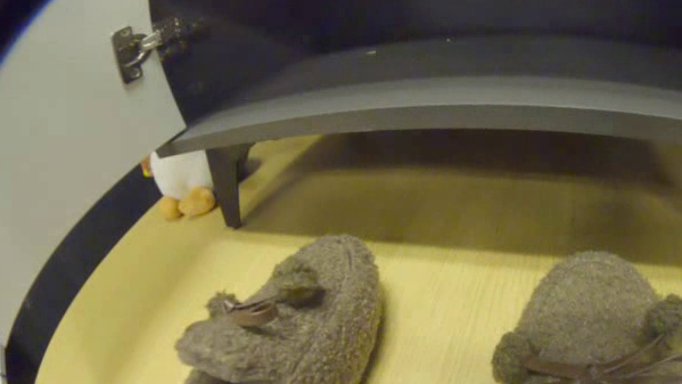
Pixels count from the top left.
Query: What's the range from the camera to the small penguin toy at x=180, y=180? In m, please. Leave out the unit.
Result: 0.433
Query: Next: pixel x=422, y=297 or the open shoe cabinet at x=508, y=112, which is closer to the camera?
Result: open shoe cabinet at x=508, y=112
Query: Tell me which of pixel x=435, y=285 and pixel x=609, y=158 is more distant from the lens.
Result: pixel x=609, y=158
